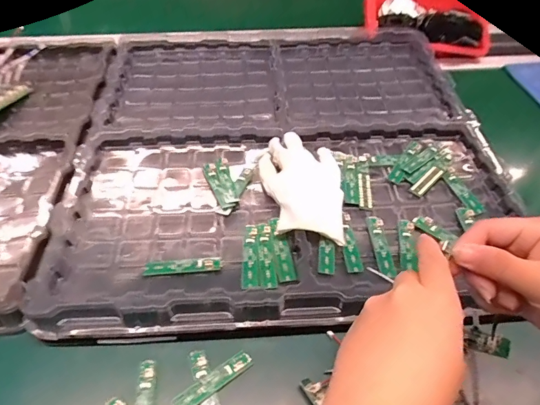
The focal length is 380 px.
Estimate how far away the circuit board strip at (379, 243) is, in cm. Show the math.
Edges: (372, 216), (390, 277)
Physical span ≈ 7.5 cm
Span in the image = √((390 − 372)² + (277 − 216)²) = 64 px
Distance = focal length × physical span ÷ span in the image = 380 × 7.5 ÷ 64 = 44.5 cm
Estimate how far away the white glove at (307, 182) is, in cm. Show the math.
Edges: (294, 131), (294, 230)
Physical span ≈ 12.3 cm
Span in the image = 230 − 131 = 99 px
Distance = focal length × physical span ÷ span in the image = 380 × 12.3 ÷ 99 = 47.2 cm
